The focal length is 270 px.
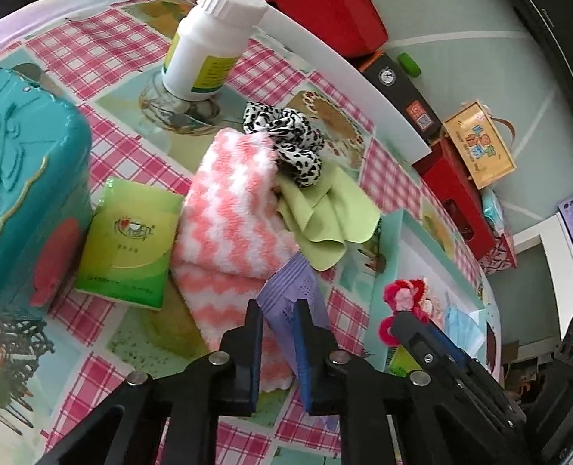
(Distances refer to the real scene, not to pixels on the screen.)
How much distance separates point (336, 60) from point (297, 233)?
13.88 inches

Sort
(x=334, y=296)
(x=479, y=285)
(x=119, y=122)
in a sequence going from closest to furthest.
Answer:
(x=119, y=122) → (x=334, y=296) → (x=479, y=285)

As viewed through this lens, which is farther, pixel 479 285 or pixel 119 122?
pixel 479 285

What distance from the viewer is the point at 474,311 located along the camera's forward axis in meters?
0.365

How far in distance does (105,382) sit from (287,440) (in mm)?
120

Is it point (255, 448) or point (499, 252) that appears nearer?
point (255, 448)

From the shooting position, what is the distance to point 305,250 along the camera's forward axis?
186 millimetres

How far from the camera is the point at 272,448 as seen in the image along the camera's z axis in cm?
12.9

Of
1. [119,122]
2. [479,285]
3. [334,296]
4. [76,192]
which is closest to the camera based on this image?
[76,192]

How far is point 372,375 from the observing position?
0.225 ft

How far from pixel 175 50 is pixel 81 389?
0.232 meters

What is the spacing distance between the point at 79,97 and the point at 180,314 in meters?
0.181

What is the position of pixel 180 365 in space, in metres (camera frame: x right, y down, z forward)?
(-0.058, 0.074, 0.124)

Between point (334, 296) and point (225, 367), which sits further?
point (334, 296)

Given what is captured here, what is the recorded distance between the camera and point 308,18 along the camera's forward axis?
1.108 feet

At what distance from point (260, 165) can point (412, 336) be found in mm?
141

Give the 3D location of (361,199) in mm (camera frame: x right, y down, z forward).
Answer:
(59, -26, 200)

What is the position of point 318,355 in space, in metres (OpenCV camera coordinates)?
(0.011, 0.042, 0.082)

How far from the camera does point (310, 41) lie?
359 millimetres

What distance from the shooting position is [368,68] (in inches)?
14.30

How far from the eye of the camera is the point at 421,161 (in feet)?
1.690

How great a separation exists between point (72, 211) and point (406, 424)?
0.130 meters

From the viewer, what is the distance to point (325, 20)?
33.0cm
